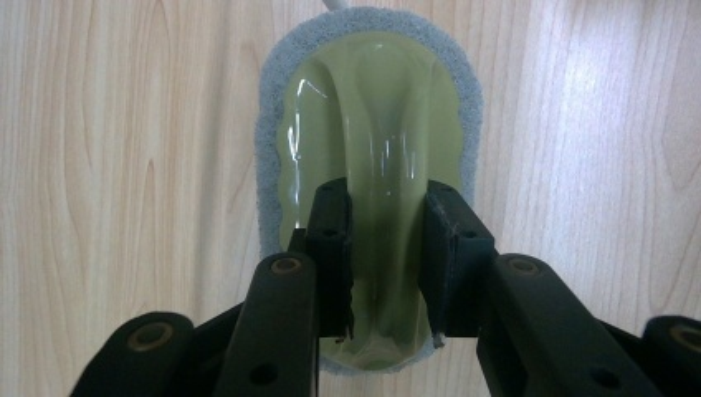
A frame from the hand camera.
1. Which lies at the greater depth: pixel (x=562, y=179) or the scrubber seen at (x=372, y=108)?
Pixel (x=562, y=179).
2. Find the depth of pixel (x=106, y=80). No need to be exact.
~0.22 m.
3. Okay, how far behind pixel (x=296, y=65) does pixel (x=268, y=38) sit? No need to be exact.
~0.09 m.
4. What's the distance to pixel (x=612, y=318) from the camera position? No need to be exact.
~0.17 m.
5. depth of pixel (x=32, y=356)
No need to be exact.
~0.26 m.
6. depth from camera for pixel (x=647, y=27)
No need to be exact.
~0.16 m.
